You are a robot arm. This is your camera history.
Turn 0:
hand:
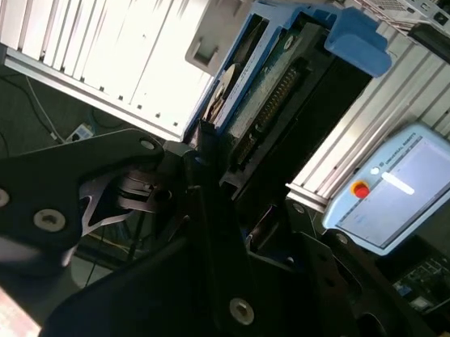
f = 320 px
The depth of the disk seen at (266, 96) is 115 millimeters.
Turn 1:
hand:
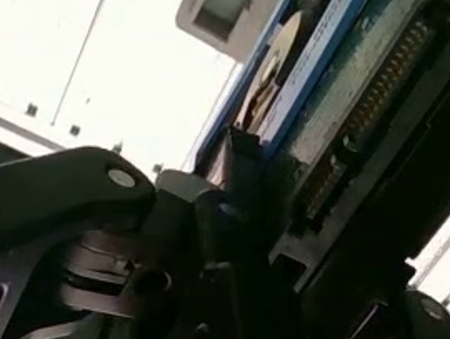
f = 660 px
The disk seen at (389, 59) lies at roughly 110 millimeters from the camera.
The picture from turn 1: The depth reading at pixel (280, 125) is 152 millimeters.
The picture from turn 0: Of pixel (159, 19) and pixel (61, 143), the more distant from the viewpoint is pixel (61, 143).
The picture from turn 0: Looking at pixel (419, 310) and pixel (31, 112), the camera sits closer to pixel (31, 112).
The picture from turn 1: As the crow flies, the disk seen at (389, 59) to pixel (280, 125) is 45 millimeters.
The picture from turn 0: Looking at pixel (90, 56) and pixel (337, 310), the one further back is pixel (90, 56).
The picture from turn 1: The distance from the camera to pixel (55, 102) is 589 millimeters.
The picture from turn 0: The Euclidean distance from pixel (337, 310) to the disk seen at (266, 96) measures 72 millimeters.
